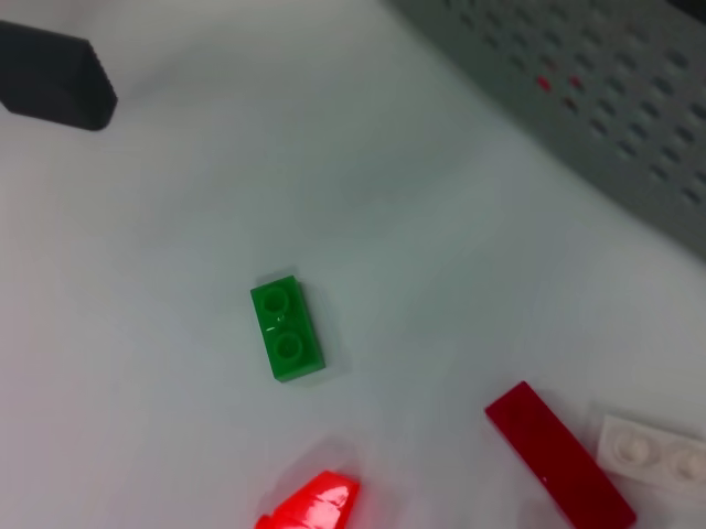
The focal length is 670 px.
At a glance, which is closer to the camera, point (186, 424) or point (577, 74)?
point (577, 74)

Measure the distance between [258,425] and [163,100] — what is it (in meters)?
0.128

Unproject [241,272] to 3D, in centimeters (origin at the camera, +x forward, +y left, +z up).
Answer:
(23.1, 4.1, -0.2)

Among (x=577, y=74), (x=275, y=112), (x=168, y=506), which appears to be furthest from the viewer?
(x=275, y=112)

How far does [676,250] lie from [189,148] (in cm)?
17.1

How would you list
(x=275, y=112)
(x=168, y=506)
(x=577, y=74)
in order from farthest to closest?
(x=275, y=112) > (x=168, y=506) > (x=577, y=74)

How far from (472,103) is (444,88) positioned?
0.012 metres

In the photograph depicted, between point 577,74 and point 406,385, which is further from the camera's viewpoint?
point 406,385

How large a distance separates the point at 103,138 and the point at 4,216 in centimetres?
4.6

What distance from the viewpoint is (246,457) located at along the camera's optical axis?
213 mm

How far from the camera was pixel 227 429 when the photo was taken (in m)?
0.216

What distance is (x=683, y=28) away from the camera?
137 millimetres

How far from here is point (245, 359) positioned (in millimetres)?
222

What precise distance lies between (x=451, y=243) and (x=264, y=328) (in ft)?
0.224

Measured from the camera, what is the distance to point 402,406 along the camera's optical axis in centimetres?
21.1

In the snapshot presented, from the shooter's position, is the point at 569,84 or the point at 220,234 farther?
the point at 220,234

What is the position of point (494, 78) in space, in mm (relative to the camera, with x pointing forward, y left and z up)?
(215, -43, 60)

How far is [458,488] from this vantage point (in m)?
0.202

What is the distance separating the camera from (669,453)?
18.9 centimetres

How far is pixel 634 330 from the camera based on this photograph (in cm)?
20.8

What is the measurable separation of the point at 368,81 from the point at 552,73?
7.9 centimetres

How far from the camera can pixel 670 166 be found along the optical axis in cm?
17.6

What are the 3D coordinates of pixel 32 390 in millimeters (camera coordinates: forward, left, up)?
(229, 111, -42)
